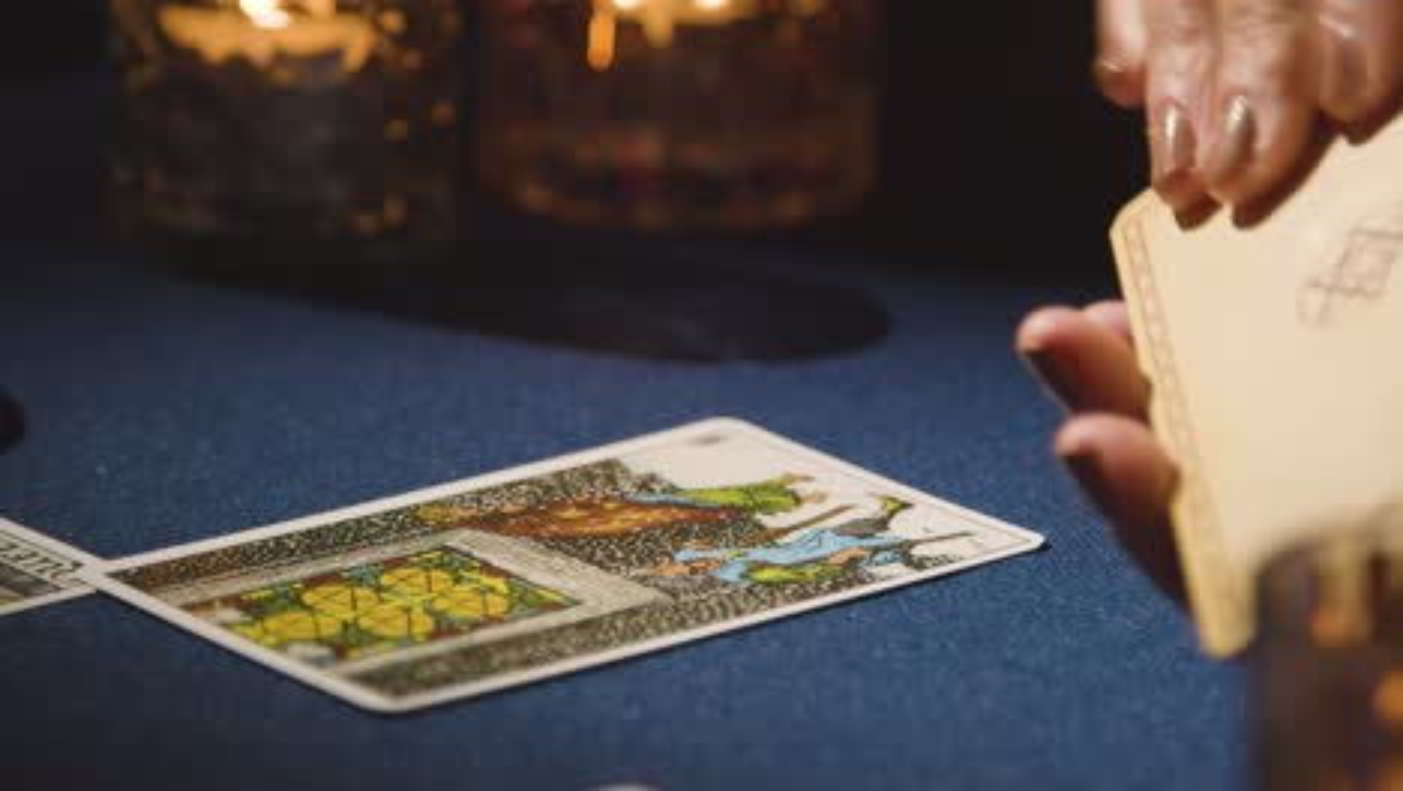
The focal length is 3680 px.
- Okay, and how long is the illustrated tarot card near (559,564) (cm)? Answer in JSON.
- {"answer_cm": 13.6}
